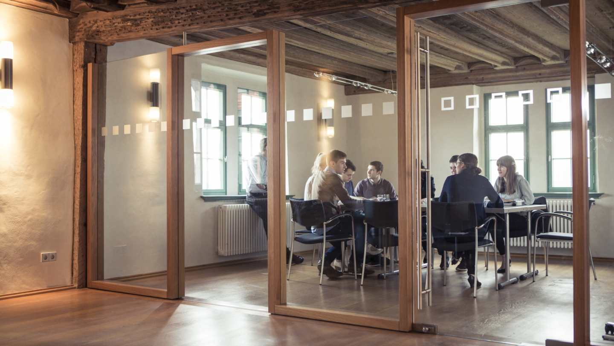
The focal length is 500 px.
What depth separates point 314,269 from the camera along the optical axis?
4.10 metres

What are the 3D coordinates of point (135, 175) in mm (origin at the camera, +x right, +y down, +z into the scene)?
(-1766, 29, 5168)

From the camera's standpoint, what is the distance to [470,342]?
325cm

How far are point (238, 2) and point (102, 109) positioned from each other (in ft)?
6.67

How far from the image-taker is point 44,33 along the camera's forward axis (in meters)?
5.26

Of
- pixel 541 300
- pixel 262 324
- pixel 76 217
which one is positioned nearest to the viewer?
pixel 541 300

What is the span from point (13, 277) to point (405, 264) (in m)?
3.89

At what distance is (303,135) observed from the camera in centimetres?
413

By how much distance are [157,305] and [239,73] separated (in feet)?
7.23

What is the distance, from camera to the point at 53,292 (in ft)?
17.1

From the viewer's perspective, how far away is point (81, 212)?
543cm

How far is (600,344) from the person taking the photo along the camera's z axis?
120 inches

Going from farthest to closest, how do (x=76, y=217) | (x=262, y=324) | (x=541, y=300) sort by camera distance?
(x=76, y=217)
(x=262, y=324)
(x=541, y=300)

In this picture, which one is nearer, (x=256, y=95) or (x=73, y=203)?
(x=256, y=95)

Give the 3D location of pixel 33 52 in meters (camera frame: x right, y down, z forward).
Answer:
(-2.81, -1.24, 5.15)

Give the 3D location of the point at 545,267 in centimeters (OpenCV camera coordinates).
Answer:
(155, 61, 327)

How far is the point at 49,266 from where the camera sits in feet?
17.2

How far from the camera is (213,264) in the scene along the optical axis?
467cm

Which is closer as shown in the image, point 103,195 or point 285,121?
point 285,121

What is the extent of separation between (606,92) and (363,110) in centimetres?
161

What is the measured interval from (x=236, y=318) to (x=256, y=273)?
1.58 feet

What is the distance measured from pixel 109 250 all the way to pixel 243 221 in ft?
6.11
